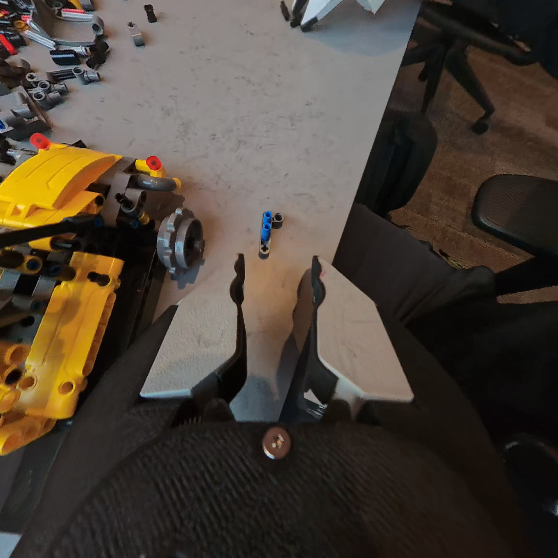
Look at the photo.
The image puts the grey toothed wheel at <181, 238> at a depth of 124mm.
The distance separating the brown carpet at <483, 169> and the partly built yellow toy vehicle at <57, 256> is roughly 1488mm.
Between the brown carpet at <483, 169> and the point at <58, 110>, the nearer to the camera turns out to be the point at <58, 110>.
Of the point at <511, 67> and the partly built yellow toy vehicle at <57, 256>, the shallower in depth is the partly built yellow toy vehicle at <57, 256>.
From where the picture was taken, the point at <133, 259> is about 134mm away.
